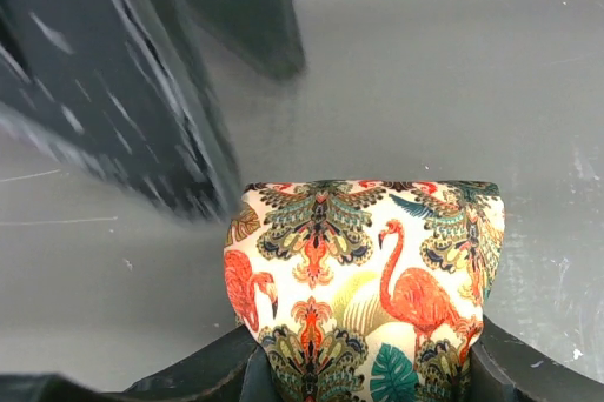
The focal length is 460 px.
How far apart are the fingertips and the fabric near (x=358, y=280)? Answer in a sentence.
The fabric near (x=358, y=280) is located 2.1 in from the end effector's fingertips.

